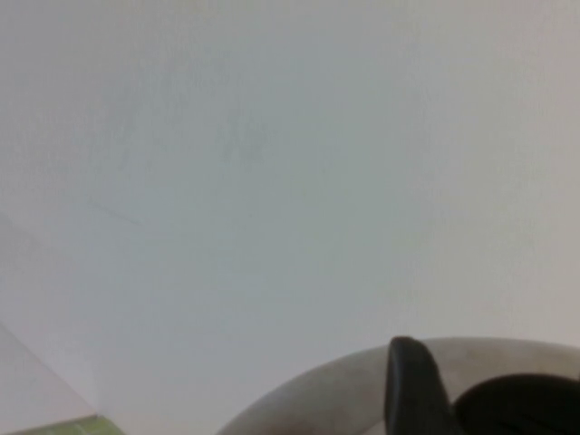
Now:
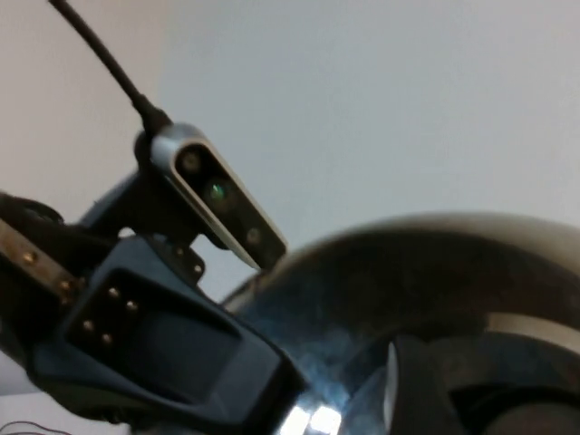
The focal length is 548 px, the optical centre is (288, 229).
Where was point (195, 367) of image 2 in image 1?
out of view
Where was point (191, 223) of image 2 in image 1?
moved
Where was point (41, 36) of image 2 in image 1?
out of view
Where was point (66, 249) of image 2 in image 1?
moved
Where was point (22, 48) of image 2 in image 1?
out of view
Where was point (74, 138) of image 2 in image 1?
out of view
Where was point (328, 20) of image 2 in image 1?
out of view
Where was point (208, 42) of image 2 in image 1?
out of view
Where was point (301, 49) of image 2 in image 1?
out of view
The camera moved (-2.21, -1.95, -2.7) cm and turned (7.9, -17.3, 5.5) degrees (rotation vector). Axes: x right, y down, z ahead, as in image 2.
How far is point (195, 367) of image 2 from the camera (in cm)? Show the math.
Match in image 1: out of view, so can't triangulate
Depth by eye: about 14.0 cm
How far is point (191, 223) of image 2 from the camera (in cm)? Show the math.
Match in image 1: it moved, so can't triangulate
Depth by eye: about 21.5 cm
